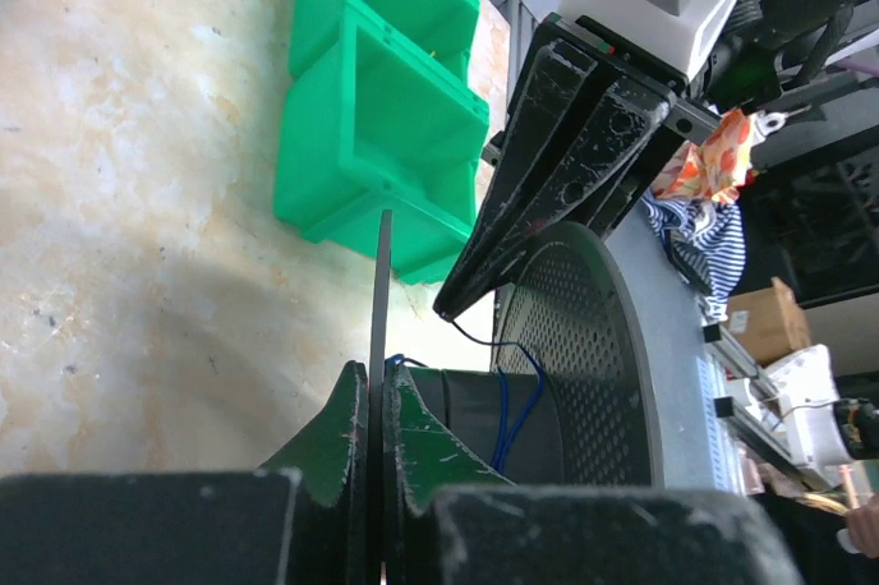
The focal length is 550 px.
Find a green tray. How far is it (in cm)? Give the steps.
Location: (386, 121)
Edge pixels: (331, 239), (443, 67)
Size in pixels = √((443 − 331)² + (239 − 67)²) = 205 px
Real size ≈ 14.6 cm
Distance = focal length × real size / size in pixels = 550 × 14.6 / 205 = 39.2 cm
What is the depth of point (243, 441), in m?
0.29
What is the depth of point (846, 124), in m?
4.92
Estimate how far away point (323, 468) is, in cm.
8.1
